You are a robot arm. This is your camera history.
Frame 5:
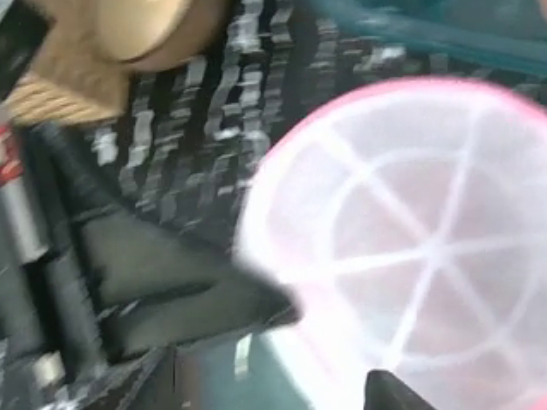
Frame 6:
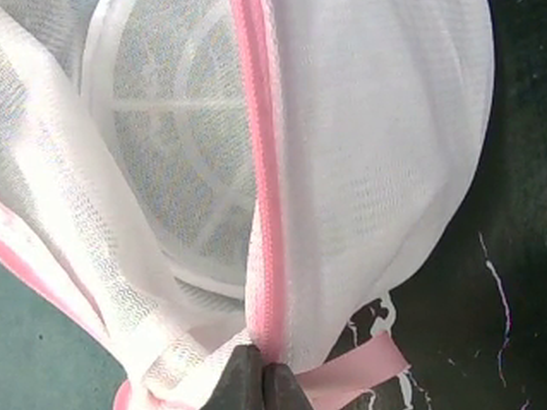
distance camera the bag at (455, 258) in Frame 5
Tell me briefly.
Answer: Roughly 26.3cm.
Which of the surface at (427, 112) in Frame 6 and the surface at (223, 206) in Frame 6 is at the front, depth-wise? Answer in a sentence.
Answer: It's the surface at (427, 112) in Frame 6.
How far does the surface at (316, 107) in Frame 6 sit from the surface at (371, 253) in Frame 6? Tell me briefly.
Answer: roughly 4.5cm
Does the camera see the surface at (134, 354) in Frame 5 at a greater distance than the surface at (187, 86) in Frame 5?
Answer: No.
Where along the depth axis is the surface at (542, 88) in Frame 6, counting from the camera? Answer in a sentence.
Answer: The surface at (542, 88) in Frame 6 sits about 22.9cm away.
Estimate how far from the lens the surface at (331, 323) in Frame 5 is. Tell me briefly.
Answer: 26.5cm, roughly.
